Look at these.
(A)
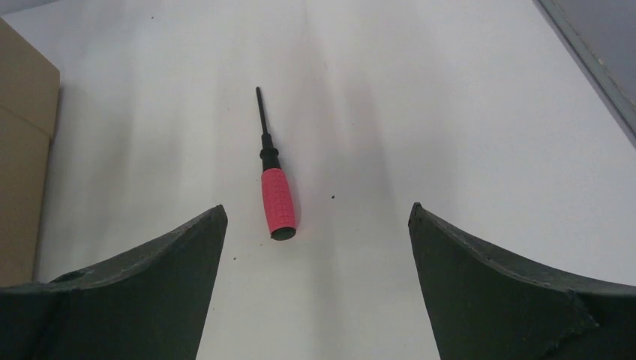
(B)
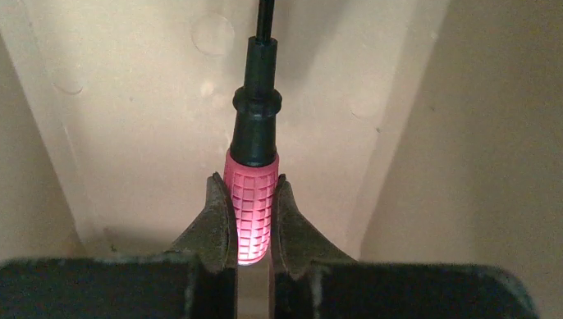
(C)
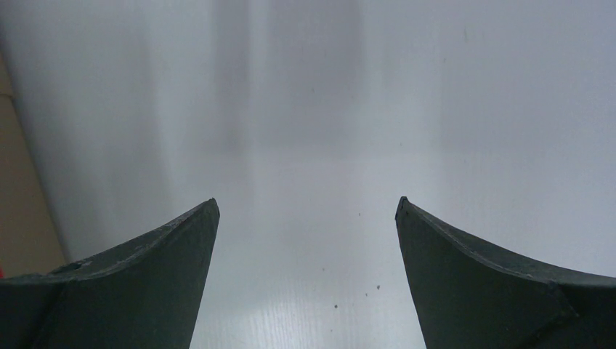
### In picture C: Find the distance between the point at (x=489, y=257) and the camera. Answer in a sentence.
The point at (x=489, y=257) sits about 8.4 cm away.

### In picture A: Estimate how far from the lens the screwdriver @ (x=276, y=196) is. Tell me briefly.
23.7 cm, roughly.

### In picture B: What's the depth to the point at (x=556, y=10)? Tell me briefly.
Depth: 9.6 cm.

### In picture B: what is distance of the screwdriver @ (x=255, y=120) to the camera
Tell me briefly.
Roughly 11.6 cm.

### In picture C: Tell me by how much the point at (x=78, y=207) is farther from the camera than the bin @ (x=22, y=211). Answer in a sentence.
I'd say 2.7 cm.

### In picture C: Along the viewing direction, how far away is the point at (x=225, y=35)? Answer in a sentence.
The depth is 19.6 cm.

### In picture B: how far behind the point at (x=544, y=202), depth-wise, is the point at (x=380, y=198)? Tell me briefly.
Something like 11.6 cm.

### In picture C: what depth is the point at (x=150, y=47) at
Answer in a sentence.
Its depth is about 19.6 cm.

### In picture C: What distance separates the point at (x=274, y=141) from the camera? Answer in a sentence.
It's about 20.2 cm away.

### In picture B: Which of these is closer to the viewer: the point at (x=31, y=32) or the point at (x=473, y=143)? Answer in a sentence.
The point at (x=473, y=143) is closest.

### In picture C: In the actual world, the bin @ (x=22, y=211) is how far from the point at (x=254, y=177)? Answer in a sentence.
They're about 13.3 cm apart.

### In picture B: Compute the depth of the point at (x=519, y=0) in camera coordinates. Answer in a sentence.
The depth is 10.8 cm.

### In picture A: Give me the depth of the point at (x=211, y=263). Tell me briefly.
Roughly 13.1 cm.

